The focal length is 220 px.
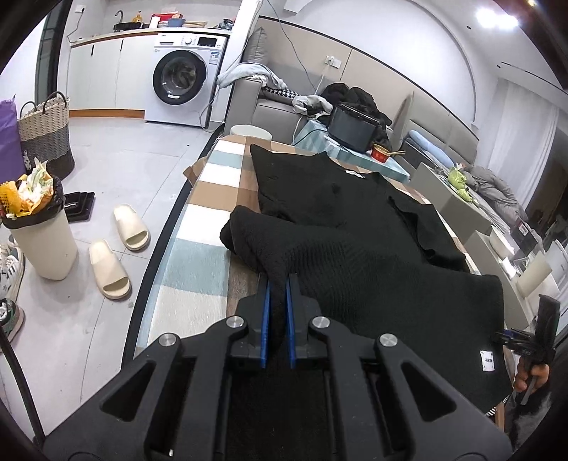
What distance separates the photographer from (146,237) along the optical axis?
782 millimetres

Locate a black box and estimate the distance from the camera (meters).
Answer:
(351, 128), 1.133 meters

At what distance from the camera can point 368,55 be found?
2074mm

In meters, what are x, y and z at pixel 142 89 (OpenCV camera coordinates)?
(-1.337, -1.346, 1.583)

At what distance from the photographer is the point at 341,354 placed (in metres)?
0.06

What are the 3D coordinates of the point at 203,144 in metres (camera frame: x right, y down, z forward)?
(-0.598, -0.654, 1.636)

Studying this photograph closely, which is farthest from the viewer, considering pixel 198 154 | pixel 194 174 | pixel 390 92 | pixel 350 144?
pixel 390 92

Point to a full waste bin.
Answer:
(39,234)

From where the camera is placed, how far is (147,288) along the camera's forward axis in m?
0.65

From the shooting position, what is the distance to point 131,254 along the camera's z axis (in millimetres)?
732

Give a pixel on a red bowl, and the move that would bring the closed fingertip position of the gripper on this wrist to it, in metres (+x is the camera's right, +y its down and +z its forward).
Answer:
(382, 154), offset (0.666, -0.477, 1.101)

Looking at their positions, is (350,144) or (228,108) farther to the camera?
(228,108)

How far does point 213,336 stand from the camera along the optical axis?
7.0cm

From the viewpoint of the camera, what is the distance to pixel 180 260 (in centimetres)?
23.0

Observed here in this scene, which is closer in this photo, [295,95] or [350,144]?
[350,144]

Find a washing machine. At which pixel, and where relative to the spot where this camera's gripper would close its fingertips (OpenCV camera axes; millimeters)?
(185,82), offset (-842, -1344, 1450)

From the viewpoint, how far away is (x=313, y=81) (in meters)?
2.23

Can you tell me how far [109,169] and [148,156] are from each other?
1.013 ft

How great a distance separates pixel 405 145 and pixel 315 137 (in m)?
2.22

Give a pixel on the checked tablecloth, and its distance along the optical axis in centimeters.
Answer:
(209, 184), 35.7 centimeters

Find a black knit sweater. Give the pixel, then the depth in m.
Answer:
(355, 227), 0.362 m

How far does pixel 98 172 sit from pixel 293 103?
157.1cm

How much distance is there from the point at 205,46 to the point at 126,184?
1.39 m
